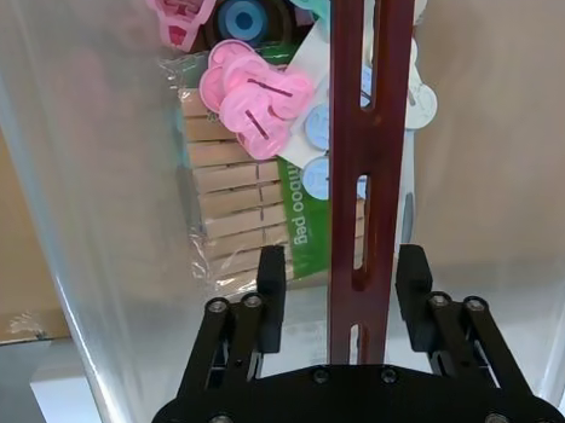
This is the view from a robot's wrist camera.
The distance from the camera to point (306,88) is 24.0 cm.
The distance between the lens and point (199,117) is 25.1 cm.
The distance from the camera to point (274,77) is 22.8 cm.
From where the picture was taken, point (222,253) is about 29.1 cm away.
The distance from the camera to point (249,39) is 23.4 cm.
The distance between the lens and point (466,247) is 34.9 cm.
